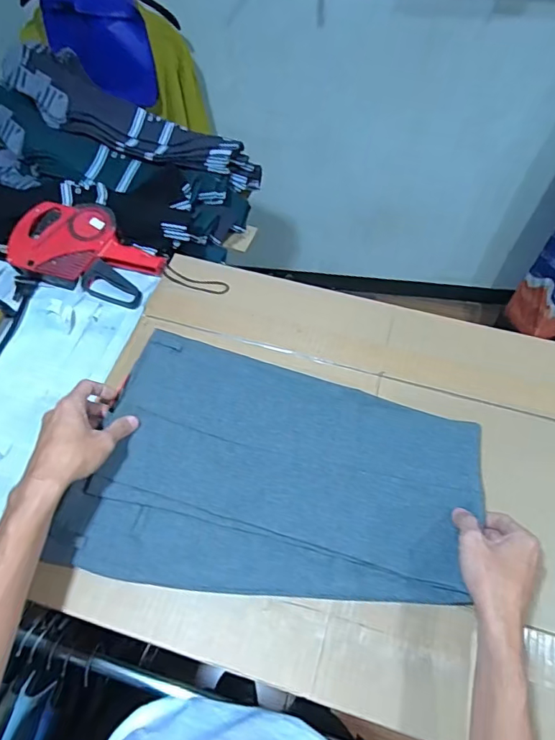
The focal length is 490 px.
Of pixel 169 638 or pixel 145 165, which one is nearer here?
pixel 169 638

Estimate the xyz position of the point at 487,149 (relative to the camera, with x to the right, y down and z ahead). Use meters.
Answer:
(0.727, -0.765, 1.665)

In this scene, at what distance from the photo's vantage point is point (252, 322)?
745mm

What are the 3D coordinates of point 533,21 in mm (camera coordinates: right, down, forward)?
(738, -1002, 1371)

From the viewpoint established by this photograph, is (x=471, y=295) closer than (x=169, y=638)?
No

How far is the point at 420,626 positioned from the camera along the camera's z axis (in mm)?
539

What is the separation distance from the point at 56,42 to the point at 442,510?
140.3 cm

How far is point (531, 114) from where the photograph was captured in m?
1.554

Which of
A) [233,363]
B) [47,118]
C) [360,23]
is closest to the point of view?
[233,363]

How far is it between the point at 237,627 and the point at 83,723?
0.372 m

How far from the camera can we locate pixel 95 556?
0.552m

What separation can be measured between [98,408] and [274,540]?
0.271 meters

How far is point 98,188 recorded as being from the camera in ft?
2.955

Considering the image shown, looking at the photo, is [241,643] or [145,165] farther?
[145,165]

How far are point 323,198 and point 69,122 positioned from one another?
105.2cm

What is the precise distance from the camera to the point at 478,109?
1588mm

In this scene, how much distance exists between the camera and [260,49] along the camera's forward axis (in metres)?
1.555

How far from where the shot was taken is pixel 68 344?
2.379ft

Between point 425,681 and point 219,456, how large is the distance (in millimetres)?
321

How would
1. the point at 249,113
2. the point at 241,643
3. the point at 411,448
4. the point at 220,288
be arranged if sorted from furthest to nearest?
the point at 249,113 → the point at 220,288 → the point at 411,448 → the point at 241,643

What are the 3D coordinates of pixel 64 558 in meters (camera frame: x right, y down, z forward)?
(-0.234, 0.207, 0.553)

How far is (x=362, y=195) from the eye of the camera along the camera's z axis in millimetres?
1828

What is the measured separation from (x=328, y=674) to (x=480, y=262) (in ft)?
5.736
